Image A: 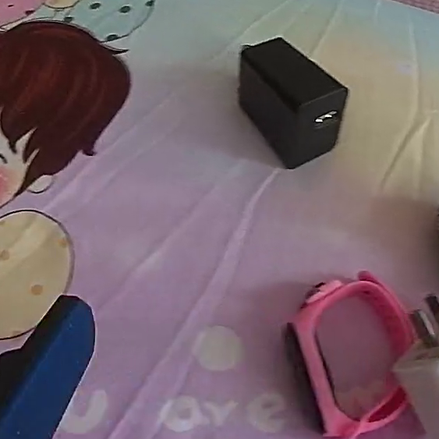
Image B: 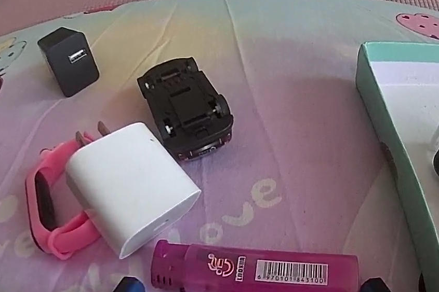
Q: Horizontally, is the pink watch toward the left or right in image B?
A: left
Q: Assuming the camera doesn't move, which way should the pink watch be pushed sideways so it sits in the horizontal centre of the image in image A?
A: left
